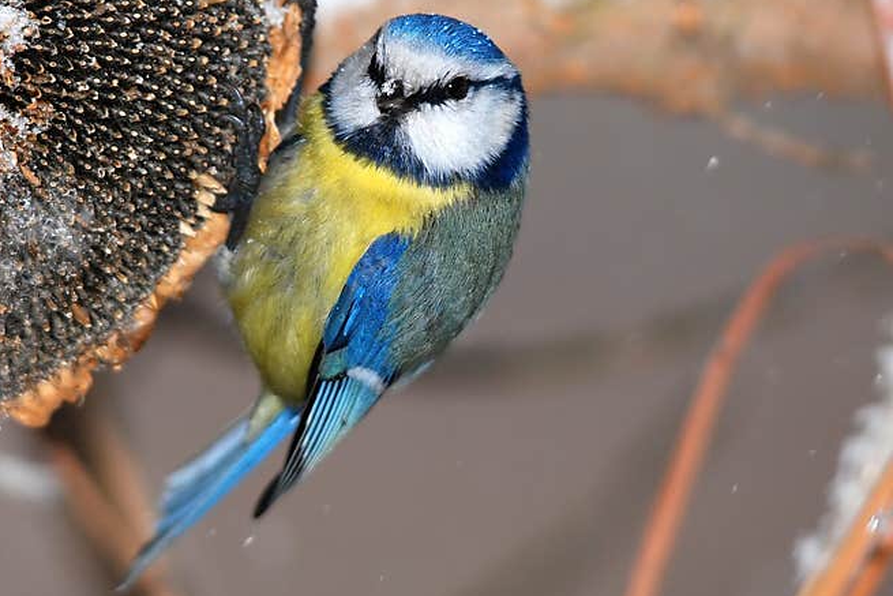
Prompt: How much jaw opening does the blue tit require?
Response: That'd be about 0.043m.

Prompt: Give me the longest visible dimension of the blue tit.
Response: Maybe 0.113m.

